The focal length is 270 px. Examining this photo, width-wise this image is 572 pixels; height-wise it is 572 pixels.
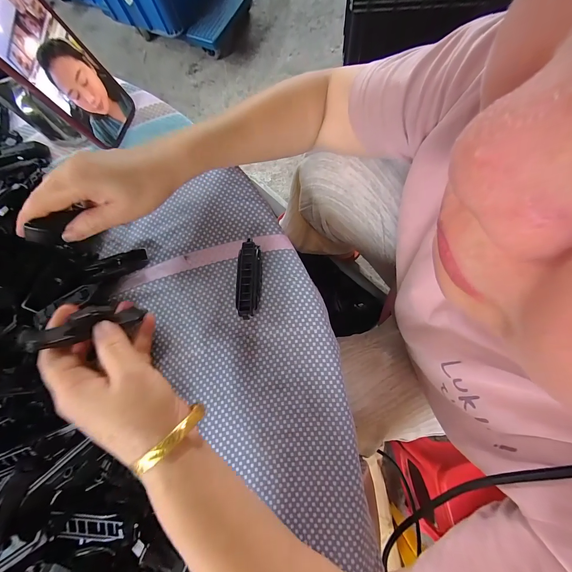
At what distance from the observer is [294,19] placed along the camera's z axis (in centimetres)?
147.0

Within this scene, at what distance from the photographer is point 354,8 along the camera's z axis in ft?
3.422

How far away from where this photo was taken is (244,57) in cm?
140.7

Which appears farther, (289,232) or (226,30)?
(226,30)

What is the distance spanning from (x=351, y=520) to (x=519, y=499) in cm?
13.0

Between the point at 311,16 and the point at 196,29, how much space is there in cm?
62.1

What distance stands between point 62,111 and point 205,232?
19.1 centimetres

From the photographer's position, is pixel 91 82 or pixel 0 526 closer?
pixel 0 526

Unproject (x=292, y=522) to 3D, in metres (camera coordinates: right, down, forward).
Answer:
(0.005, 0.203, 0.238)

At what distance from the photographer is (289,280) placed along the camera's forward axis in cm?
28.5

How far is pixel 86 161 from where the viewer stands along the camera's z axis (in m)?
0.222

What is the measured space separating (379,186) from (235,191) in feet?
0.595

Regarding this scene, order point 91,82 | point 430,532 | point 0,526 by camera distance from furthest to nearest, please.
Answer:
point 430,532 > point 91,82 > point 0,526

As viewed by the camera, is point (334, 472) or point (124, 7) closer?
point (334, 472)

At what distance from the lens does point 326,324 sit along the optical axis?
0.274m

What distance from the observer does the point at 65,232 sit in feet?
0.774

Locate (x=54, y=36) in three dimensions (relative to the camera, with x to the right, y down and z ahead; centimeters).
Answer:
(-22.5, -24.2, 26.3)

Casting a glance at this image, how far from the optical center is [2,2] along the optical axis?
229 millimetres

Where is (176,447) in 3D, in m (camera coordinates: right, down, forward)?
(-0.067, 0.099, 0.168)

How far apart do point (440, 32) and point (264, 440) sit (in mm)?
1533

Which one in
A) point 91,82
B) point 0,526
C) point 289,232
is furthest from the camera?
point 289,232

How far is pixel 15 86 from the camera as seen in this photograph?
0.267 m

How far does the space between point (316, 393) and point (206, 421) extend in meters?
0.106
